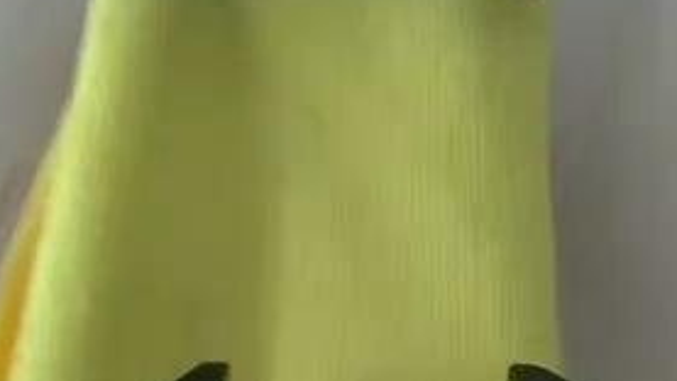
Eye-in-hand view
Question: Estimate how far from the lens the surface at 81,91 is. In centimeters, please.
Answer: Approx. 13.6 cm

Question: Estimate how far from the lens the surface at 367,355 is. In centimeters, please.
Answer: Approx. 12.3 cm

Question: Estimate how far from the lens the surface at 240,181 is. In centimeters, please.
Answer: Approx. 13.6 cm

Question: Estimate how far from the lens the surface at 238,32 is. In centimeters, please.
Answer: Approx. 15.1 cm

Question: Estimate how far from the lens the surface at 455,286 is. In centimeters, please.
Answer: Approx. 13.0 cm

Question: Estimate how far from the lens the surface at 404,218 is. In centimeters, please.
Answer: Approx. 13.6 cm

